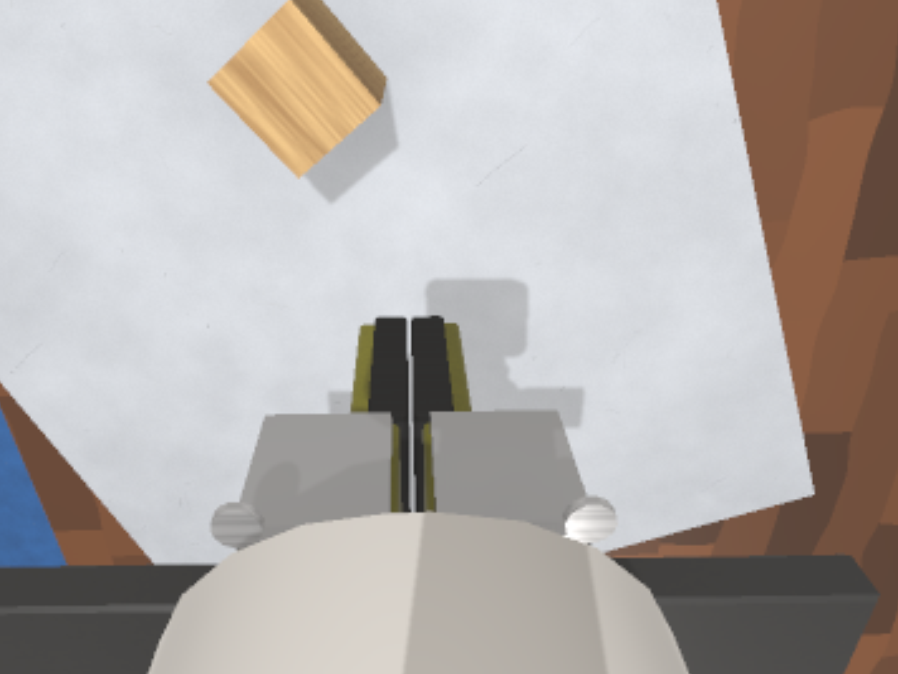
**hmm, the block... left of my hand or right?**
left

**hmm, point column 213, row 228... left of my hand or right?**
left

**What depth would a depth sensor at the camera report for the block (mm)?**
180 mm

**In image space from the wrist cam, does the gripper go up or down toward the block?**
up

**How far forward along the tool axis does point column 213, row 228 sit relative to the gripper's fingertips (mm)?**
131 mm

